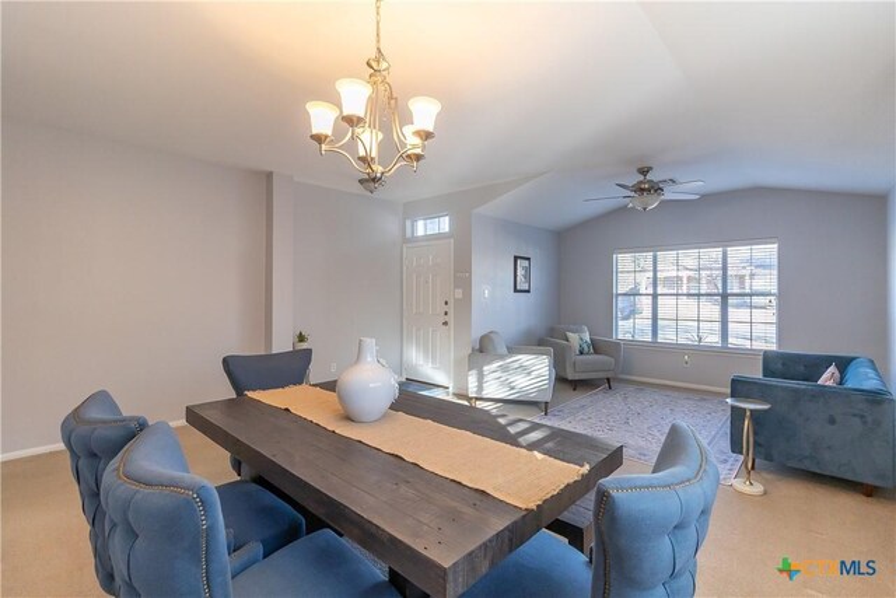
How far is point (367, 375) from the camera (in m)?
1.666
